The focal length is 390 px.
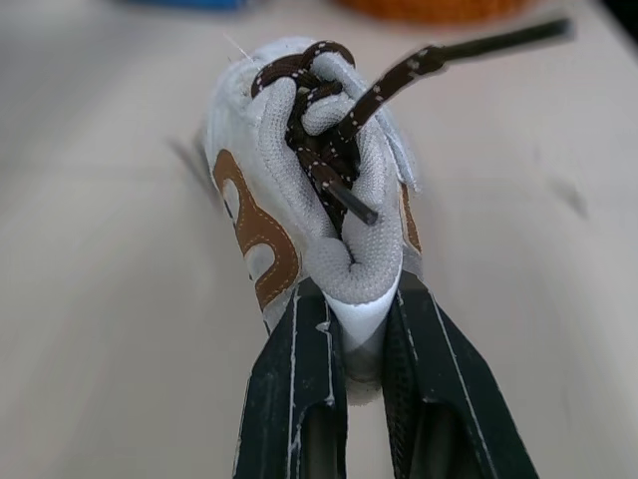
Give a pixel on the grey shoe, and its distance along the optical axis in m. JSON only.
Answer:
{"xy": [290, 170], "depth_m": 0.094}

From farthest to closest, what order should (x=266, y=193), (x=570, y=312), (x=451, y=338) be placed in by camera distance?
1. (x=570, y=312)
2. (x=266, y=193)
3. (x=451, y=338)

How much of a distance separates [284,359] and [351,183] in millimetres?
45

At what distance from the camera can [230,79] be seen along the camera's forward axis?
0.129 m

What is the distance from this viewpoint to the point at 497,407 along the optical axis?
0.059 meters

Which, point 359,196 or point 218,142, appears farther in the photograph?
point 218,142

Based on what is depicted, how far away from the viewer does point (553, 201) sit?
193mm

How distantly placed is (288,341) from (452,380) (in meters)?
0.027

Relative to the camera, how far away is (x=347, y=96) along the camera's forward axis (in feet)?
0.330

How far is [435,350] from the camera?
0.064 metres

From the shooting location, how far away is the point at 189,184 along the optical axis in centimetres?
18.6

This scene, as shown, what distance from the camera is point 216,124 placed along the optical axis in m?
0.132

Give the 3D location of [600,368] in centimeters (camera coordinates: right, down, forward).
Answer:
(10.6, 4.7, 14.5)

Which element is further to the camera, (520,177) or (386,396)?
(520,177)

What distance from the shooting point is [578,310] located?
0.160m

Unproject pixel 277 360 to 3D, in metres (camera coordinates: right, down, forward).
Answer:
(-0.007, 0.019, 0.064)

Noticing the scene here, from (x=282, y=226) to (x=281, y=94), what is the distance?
35 mm

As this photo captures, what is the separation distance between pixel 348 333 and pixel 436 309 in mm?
17
